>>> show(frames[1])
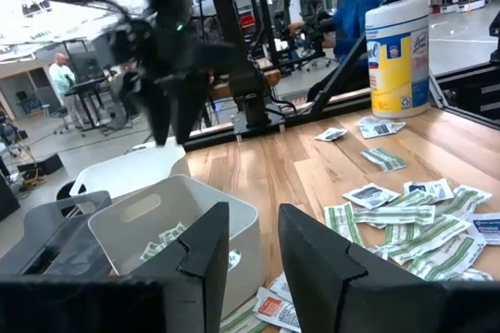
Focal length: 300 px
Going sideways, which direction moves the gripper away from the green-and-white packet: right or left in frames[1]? left
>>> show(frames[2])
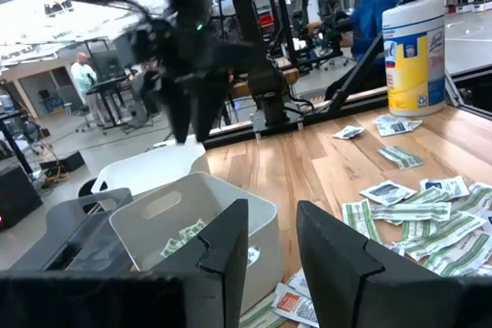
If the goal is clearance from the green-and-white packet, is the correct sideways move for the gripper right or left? left
